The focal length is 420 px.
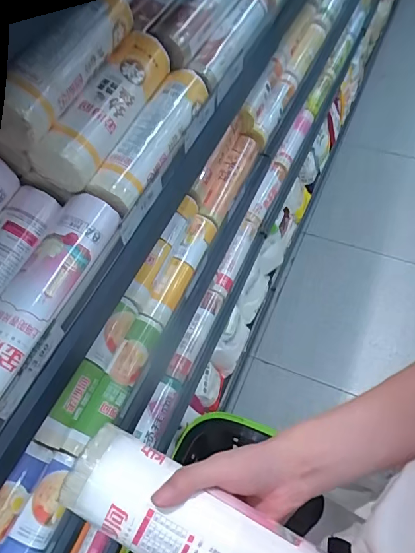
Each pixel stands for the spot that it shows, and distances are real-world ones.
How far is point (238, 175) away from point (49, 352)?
592 mm

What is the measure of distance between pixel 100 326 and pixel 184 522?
0.386m

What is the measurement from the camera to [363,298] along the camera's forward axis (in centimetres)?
164.5

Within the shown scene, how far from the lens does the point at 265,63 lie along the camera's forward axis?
912mm

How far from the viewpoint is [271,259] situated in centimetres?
146.4

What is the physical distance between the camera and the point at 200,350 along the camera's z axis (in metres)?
1.045

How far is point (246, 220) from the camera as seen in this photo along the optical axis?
1.208 metres

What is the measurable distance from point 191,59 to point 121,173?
0.229m

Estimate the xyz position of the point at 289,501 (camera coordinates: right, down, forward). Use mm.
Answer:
(69, 190, 357)

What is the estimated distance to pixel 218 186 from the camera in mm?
877

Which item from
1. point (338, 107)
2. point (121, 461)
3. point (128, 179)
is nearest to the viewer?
point (121, 461)

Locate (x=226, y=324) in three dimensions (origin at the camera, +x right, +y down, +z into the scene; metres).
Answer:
(0.054, 0.137, 1.211)

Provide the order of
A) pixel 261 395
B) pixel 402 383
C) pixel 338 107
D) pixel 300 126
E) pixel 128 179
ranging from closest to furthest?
1. pixel 402 383
2. pixel 128 179
3. pixel 300 126
4. pixel 261 395
5. pixel 338 107

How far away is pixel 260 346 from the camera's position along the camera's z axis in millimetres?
1505

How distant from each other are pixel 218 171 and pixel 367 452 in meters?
0.641

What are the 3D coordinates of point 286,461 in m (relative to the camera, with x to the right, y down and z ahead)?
(0.066, 0.155, 0.353)

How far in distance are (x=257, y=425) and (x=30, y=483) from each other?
1.851 ft

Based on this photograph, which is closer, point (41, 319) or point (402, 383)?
point (402, 383)

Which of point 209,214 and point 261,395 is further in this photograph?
point 261,395

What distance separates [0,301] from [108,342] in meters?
0.268

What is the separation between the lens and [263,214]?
1.225 m

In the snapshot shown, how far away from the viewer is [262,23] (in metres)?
0.728

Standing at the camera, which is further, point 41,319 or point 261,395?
point 261,395
